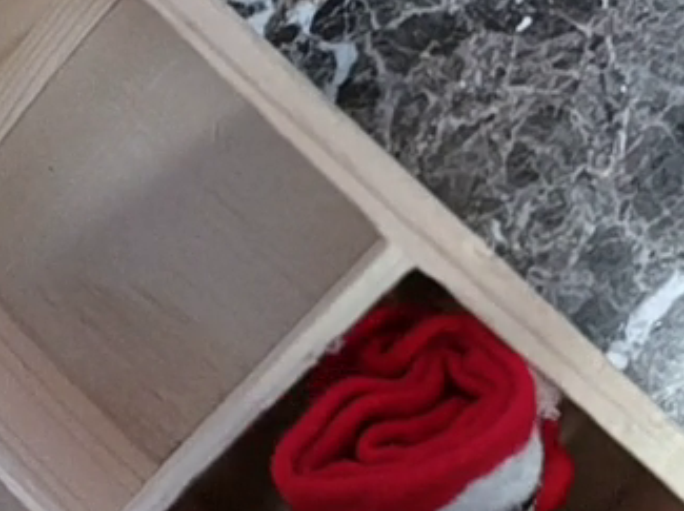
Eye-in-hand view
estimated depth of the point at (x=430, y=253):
3 inches.
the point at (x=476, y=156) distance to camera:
5 inches.
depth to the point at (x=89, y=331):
6 inches.
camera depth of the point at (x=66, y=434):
5 inches.
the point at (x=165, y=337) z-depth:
6 inches.
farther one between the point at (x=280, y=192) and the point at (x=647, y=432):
The point at (x=280, y=192).
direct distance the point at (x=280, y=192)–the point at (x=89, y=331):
2 inches.
